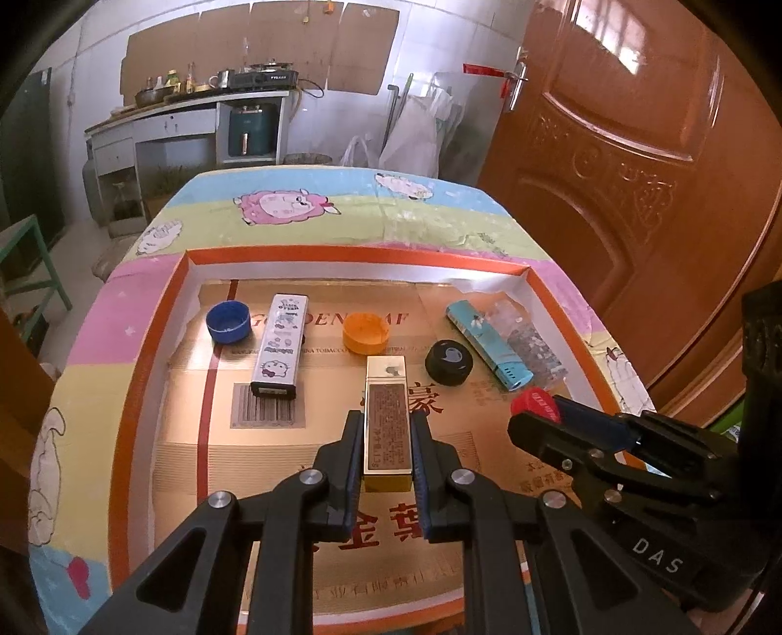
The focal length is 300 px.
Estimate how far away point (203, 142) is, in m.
1.185
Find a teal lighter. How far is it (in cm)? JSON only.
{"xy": [506, 365], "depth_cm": 19.2}
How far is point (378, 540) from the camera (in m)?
0.120
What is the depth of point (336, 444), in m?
0.098
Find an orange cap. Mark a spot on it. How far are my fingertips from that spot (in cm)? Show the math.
Where the fingertips would meet: pixel (387, 420), depth ≈ 13.1 cm
Orange cap: pixel (365, 331), depth ≈ 18.7 cm
Ahead = object depth − fingertip depth = 18.7 − 13.1 = 5.6 cm
Right of the fingertips ≈ -1.4 cm
Down from the fingertips ≈ -4.1 cm
Total distance = √(ahead² + right² + down²) = √(5.6² + (-1.4)² + (-4.1)²) = 7.1 cm
